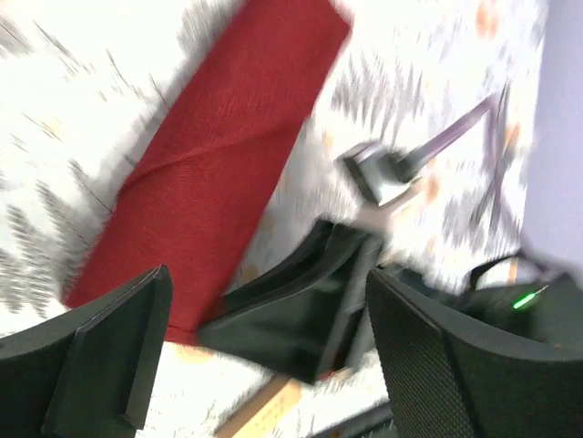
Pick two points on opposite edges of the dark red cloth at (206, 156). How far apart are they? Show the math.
True size ≈ 8.5 cm
Edges: (157, 132), (272, 190)
Apparent size = √((272 - 157)² + (190 - 132)²) = 129 px
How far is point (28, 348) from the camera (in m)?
0.072
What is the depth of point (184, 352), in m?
0.265
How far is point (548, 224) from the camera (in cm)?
70.6
